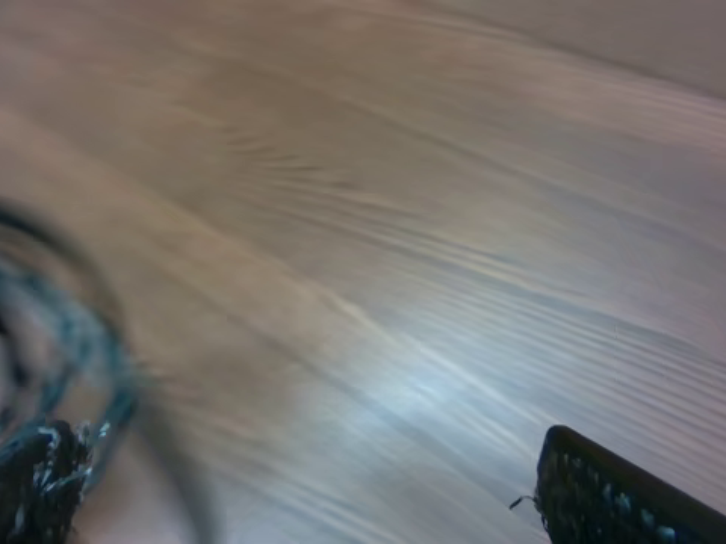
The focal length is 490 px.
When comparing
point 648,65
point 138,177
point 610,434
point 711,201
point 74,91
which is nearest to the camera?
point 610,434

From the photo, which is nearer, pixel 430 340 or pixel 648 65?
pixel 430 340

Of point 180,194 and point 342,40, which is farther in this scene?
point 342,40

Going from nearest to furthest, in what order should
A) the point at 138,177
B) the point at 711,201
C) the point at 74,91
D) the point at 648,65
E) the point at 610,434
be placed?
1. the point at 610,434
2. the point at 711,201
3. the point at 648,65
4. the point at 138,177
5. the point at 74,91

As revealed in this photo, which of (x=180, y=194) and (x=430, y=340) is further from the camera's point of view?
(x=180, y=194)

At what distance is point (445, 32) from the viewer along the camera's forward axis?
597 millimetres

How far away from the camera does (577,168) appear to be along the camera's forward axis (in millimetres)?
529

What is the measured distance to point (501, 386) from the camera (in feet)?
1.55

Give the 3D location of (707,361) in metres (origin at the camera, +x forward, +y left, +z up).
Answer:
(0.462, -0.305, -0.080)

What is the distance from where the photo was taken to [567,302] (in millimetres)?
490

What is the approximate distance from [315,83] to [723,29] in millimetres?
437

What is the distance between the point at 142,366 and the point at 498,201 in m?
0.42

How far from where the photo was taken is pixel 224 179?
1.880ft

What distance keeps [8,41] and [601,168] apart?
2.728 feet

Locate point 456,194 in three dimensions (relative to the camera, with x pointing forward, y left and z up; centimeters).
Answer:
(53.5, -9.8, 8.3)

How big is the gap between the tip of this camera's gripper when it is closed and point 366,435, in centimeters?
39.8

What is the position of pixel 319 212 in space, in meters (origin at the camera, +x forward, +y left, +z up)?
(0.547, 0.049, 0.067)

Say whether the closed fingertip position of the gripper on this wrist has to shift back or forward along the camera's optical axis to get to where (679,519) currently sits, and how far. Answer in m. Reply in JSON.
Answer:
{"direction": "back", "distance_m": 0.030}

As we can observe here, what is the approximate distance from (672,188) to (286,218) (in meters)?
0.40

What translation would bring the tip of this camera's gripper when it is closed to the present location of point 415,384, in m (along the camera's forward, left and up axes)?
(0.388, -0.058, -0.075)

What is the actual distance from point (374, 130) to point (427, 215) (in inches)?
4.83

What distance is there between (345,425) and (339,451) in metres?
0.03

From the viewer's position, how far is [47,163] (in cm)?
61.2

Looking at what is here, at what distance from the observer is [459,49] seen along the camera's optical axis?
0.59 meters

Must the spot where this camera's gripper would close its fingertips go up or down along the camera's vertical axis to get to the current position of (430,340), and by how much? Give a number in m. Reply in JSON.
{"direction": "down", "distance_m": 0.033}

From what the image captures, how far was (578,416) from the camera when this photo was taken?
460 mm

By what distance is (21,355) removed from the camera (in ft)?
1.76
